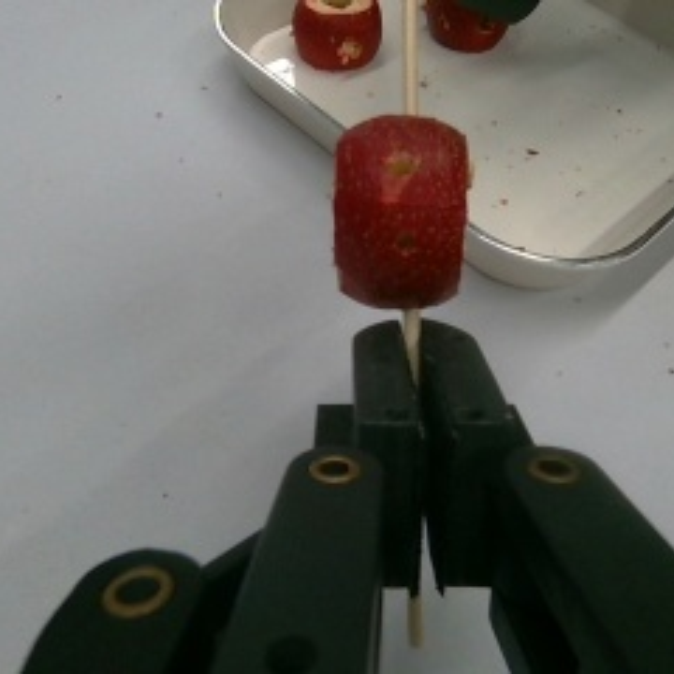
Input: From this photo, how wide is the bumpy red fruit chunk at 400,183? I need it in centimeters.
Output: 1.7 cm
Input: depth of the bumpy red fruit chunk at 400,183
I need it in centimeters.
Output: 7.5 cm
Input: real length of the bumpy red fruit chunk at 400,183? I need it in centimeters.
Output: 2.5 cm
